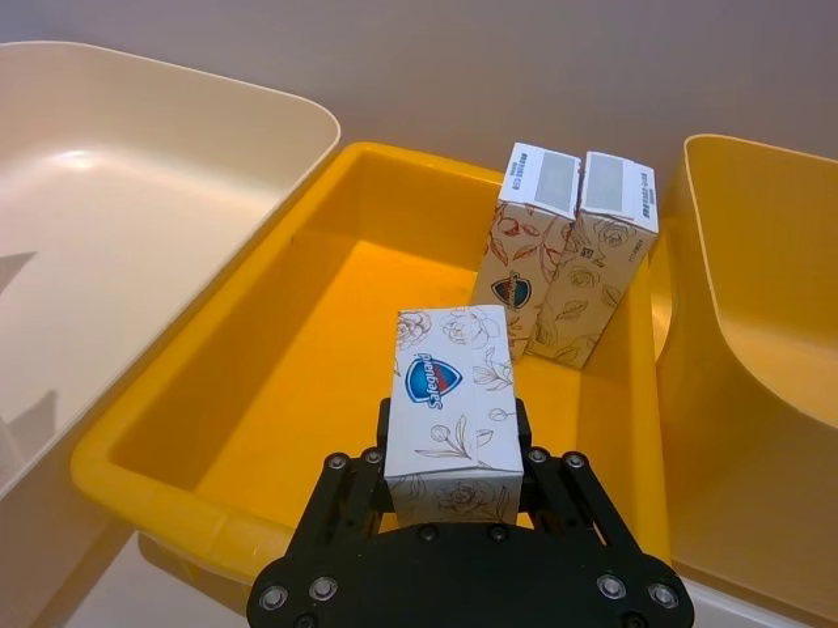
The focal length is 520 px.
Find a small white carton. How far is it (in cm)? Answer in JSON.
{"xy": [616, 228], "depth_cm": 22.7}
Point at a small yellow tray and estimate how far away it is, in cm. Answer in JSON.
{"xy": [204, 448], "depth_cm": 21.4}
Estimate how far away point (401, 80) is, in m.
0.311
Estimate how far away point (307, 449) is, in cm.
24.2
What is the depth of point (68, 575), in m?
0.183
